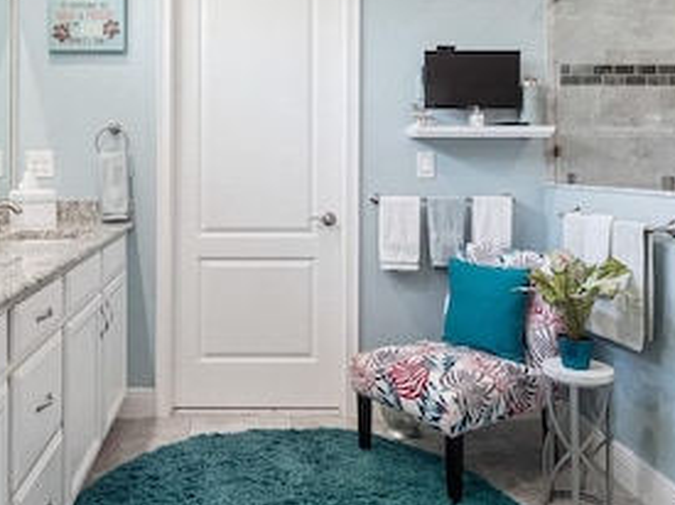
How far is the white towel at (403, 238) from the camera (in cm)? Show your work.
Endpoints: (400, 195), (400, 272)
Physical span ≈ 33.5 cm
Span in the image = 272 - 195 = 77 px
Focal length ≈ 690 px
Depth = focal length * physical span / span in the image = 690 * 33.5 / 77 = 300.2 cm
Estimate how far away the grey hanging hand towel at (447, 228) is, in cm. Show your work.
Endpoints: (445, 196), (445, 267)
Physical span ≈ 30.8 cm
Span in the image = 267 - 196 = 71 px
Depth = focal length * physical span / span in the image = 690 * 30.8 / 71 = 299.3 cm
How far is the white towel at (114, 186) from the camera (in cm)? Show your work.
Endpoints: (112, 151), (115, 222)
Physical span ≈ 31.4 cm
Span in the image = sqrt((115 - 112)^2 + (222 - 151)^2) = 71 px
Depth = focal length * physical span / span in the image = 690 * 31.4 / 71 = 305.2 cm
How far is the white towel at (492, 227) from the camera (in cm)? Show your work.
Endpoints: (492, 194), (492, 251)
Physical span ≈ 24.7 cm
Span in the image = 251 - 194 = 57 px
Depth = focal length * physical span / span in the image = 690 * 24.7 / 57 = 299.0 cm
